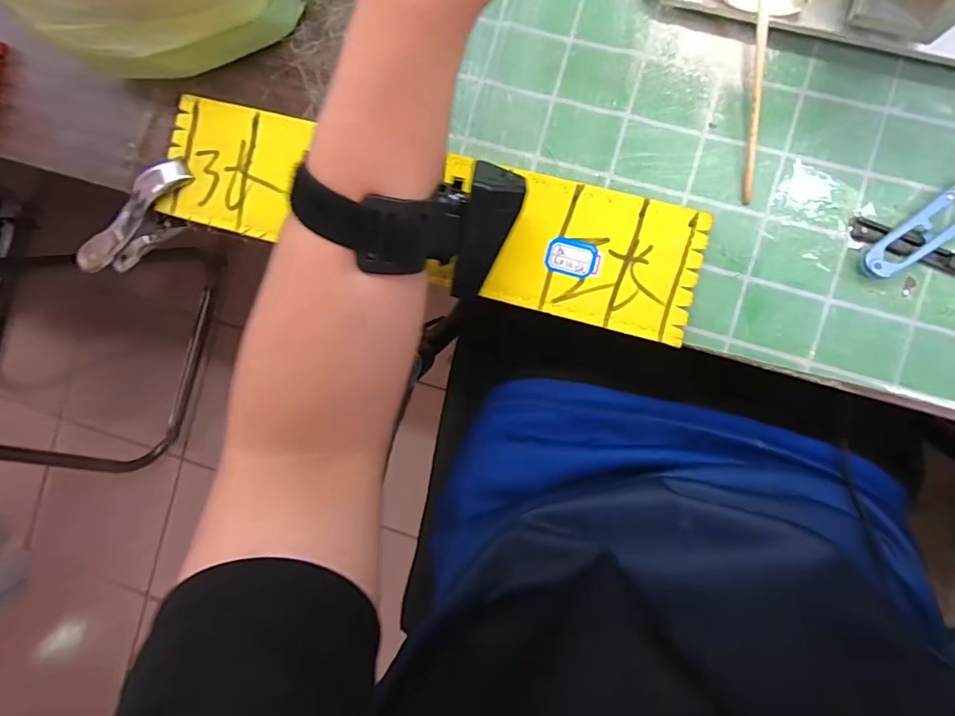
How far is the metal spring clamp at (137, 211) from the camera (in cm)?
35.6
